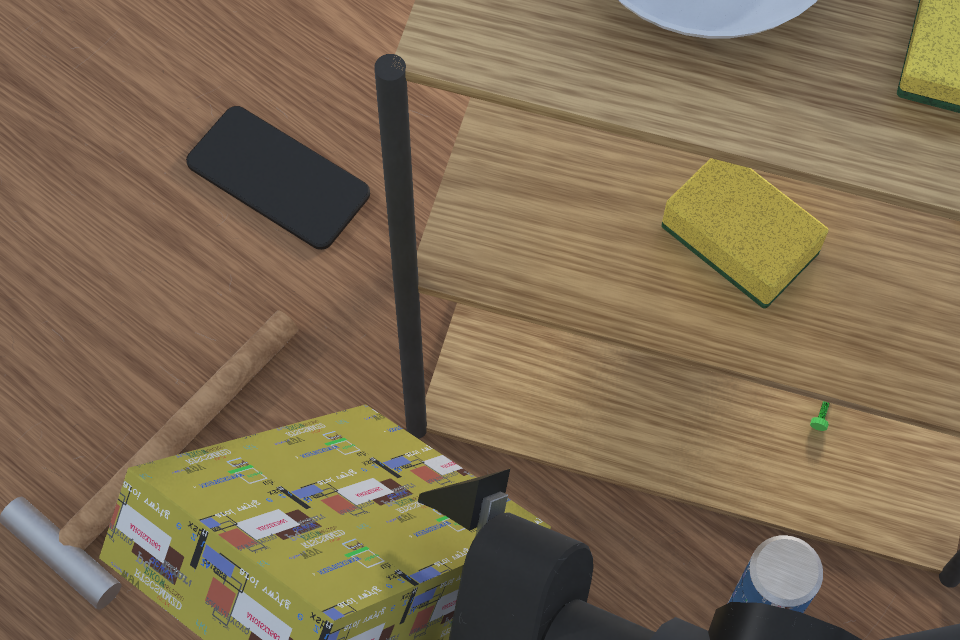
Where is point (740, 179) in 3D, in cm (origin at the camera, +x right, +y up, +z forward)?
(17.7, 9.5, 115.9)

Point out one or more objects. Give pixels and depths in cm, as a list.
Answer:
- phone [278,177]: 150.4 cm
- hammer [163,444]: 138.0 cm

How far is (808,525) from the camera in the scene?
1.371m

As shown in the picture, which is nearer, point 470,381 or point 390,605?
point 390,605

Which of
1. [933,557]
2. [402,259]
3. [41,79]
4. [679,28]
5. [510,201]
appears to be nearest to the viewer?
[679,28]

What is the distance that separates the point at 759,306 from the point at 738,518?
283 millimetres

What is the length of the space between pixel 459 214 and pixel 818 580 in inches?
14.50

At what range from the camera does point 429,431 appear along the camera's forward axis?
1410 millimetres

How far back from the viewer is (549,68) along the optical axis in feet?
3.027

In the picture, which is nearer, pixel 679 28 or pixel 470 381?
pixel 679 28

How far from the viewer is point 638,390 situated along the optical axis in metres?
1.419

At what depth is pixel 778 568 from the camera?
1227 mm

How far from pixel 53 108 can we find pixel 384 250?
0.335 m

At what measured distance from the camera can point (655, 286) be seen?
116.4cm

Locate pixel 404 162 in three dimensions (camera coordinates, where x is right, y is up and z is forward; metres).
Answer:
(-0.044, 0.092, 1.001)

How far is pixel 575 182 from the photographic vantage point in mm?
1198

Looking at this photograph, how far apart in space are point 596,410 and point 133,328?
0.399 meters

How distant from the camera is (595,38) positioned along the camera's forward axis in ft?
3.054
